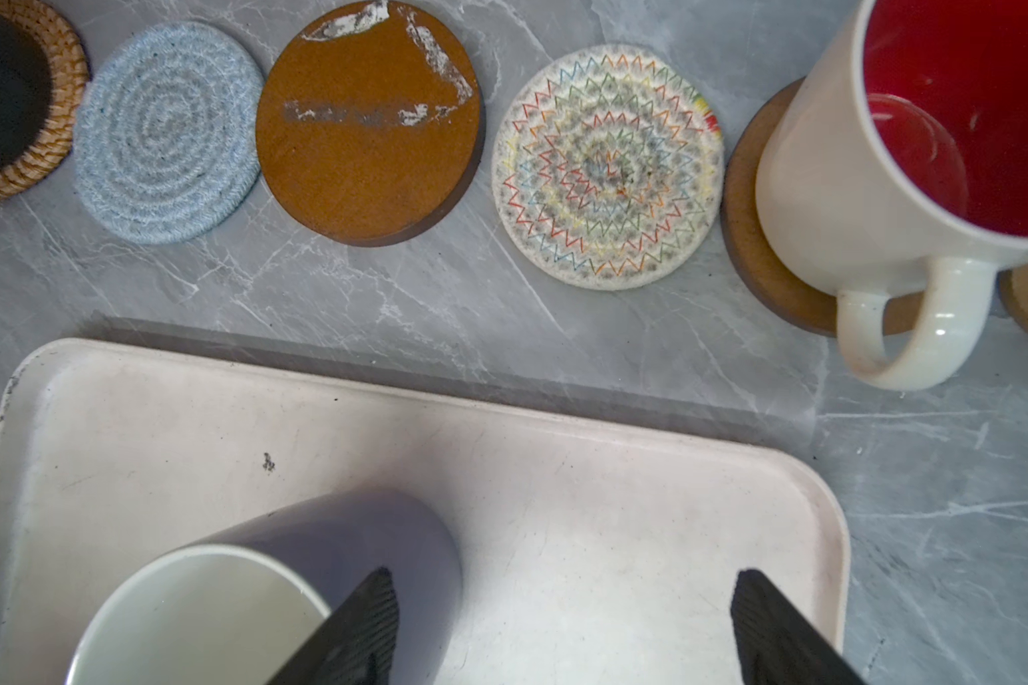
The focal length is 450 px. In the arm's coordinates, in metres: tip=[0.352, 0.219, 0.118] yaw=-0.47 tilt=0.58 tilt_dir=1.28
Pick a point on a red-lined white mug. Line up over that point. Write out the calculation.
Red-lined white mug: pixel (1006, 116)
Going straight down, the gripper lands at: (594, 487)
Error right in the picture ≈ 0.146 m
Error up in the picture ≈ 0.127 m
Picture right, in the arm's axes = (cos(yaw), sin(yaw)) = (cos(-0.47), sin(-0.47)) = (0.892, -0.453)
Picture up, in the arm's axes = (-sin(yaw), cos(yaw)) = (0.453, 0.892)
Move = error right × picture right + error up × picture up = 0.146 × (0.892, -0.453) + 0.127 × (0.453, 0.892) = (0.188, 0.047) m
Goal = tip + move = (0.352, 0.219) + (0.188, 0.047) = (0.540, 0.266) m
Distance to move = √(0.188² + 0.047²) = 0.194 m
Already lined up (within 0.02 m)? 0.194 ≥ 0.02, so no
